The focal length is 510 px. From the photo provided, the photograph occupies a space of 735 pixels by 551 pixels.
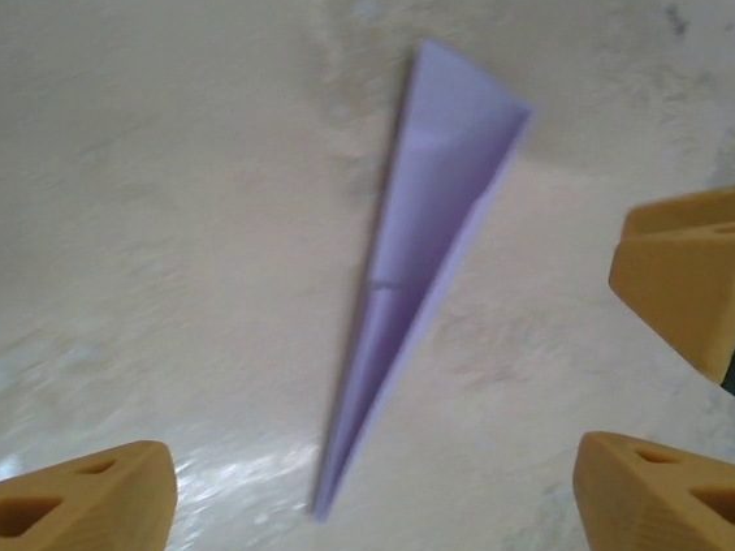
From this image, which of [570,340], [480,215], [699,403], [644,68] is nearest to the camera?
[480,215]

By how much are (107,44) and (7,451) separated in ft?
0.374

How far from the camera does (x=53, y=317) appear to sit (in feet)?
0.452

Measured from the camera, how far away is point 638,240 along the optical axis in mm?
137

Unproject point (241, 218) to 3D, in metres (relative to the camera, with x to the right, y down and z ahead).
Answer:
(-0.042, -0.019, 0.169)

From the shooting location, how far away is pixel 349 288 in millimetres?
199

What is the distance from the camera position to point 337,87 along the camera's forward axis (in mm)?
188

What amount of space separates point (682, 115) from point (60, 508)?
0.440 metres

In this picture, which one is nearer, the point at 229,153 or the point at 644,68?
the point at 229,153

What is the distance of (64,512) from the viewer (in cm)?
6.6

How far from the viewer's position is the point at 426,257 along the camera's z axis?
0.222m

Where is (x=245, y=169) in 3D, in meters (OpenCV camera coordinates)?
(-0.041, -0.035, 0.168)

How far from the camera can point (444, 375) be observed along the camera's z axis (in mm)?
236

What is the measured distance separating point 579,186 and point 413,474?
187mm

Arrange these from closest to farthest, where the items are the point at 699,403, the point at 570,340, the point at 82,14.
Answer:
1. the point at 82,14
2. the point at 570,340
3. the point at 699,403

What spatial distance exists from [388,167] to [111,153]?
0.338 ft

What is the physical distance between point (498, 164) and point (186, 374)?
0.172 m

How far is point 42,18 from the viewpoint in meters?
0.130

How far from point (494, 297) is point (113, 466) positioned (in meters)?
0.205

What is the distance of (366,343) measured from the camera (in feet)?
0.675

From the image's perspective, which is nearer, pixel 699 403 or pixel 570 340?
pixel 570 340

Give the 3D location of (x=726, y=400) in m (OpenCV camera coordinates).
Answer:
(0.347, 0.121, 0.486)
